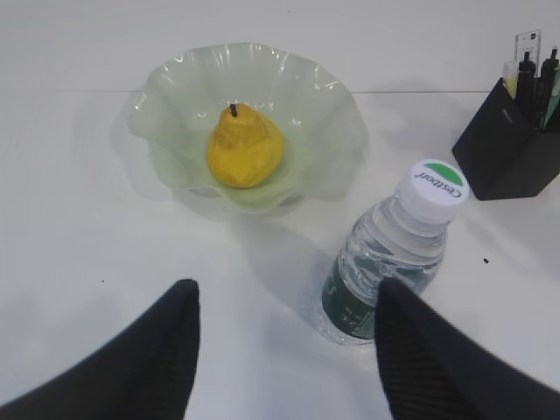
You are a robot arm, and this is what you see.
Tell me whether the jaws would still fall short of the pen holder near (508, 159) once pushed 17 inches along their axis. Return a boolean. false
How far are you from the bottle? Measure from the fingertips. 5.4 inches
If the end effector travels 8 inches straight along where it's pointed, does it stop short of the yellow pear? Return a boolean. true
